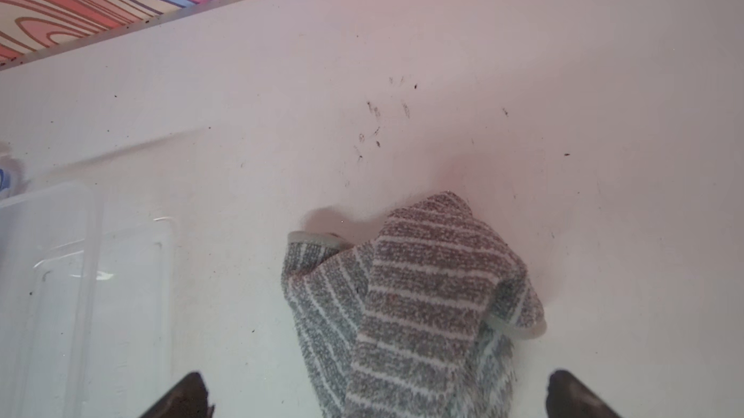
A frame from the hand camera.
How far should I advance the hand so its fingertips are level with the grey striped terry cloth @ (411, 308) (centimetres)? I'd say 6.8 centimeters.
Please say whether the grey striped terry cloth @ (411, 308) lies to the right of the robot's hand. Yes.
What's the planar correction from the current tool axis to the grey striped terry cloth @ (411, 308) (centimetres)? It's 1.6 centimeters right and 3.7 centimeters down in the gripper's frame.
